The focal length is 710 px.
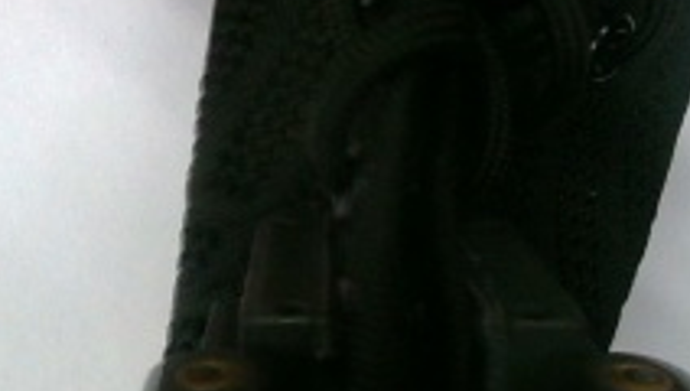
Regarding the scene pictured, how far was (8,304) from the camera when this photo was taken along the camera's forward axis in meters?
0.16

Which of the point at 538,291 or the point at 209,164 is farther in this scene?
the point at 209,164

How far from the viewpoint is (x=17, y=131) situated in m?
0.16

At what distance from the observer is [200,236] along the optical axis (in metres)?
0.12

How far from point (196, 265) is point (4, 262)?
6.9 cm

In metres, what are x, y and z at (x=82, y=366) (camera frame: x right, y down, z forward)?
(-0.062, 0.040, 0.162)

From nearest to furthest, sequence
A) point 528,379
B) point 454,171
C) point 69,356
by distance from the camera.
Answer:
point 528,379, point 454,171, point 69,356

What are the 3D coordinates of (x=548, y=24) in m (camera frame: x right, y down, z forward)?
(0.029, -0.024, 0.104)

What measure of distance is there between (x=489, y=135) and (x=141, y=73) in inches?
3.64

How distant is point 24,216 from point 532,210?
114 millimetres

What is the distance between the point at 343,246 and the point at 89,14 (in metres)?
0.10

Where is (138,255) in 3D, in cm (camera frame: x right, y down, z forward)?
(-4.8, 1.4, 16.3)

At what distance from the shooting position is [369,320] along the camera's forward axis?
0.289ft

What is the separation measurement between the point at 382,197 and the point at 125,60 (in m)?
0.10

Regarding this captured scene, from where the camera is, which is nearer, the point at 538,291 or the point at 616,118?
the point at 538,291

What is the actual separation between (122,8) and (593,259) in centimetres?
11.6

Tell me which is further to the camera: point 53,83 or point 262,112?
point 53,83

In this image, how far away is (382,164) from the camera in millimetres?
95

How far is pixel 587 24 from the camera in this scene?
108 millimetres

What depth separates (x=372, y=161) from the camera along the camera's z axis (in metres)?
0.10

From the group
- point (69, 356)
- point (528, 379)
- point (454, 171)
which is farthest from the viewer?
point (69, 356)

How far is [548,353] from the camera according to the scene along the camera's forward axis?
0.08 metres

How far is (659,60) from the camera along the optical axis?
0.12 metres
